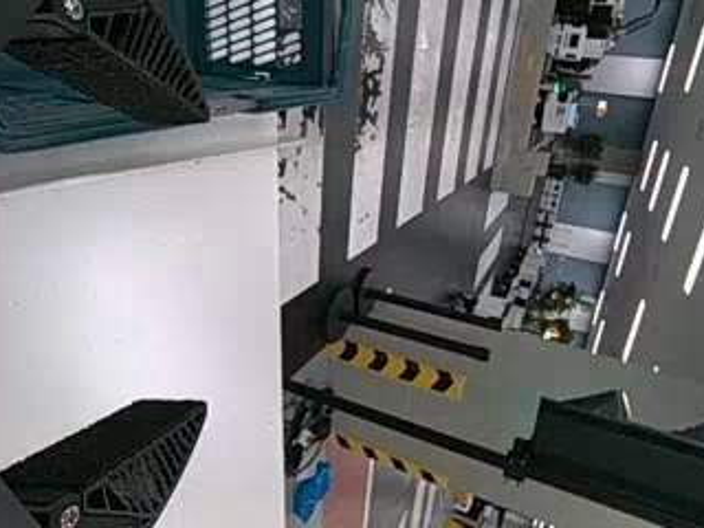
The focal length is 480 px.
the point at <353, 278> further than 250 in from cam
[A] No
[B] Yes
[A]
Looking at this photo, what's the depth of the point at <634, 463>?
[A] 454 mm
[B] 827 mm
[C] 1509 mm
[C]
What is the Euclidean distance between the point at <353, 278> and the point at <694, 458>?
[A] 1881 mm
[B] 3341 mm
[A]
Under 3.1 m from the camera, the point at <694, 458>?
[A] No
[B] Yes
[B]
